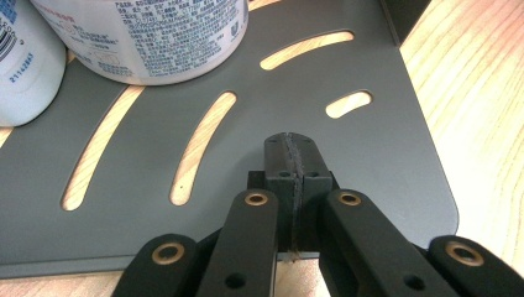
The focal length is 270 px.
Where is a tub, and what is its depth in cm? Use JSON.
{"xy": [141, 37], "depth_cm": 9.7}
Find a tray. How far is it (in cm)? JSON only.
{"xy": [384, 154], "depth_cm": 11.6}
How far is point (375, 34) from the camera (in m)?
0.146
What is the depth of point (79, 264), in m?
0.092
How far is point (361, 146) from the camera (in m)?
0.117
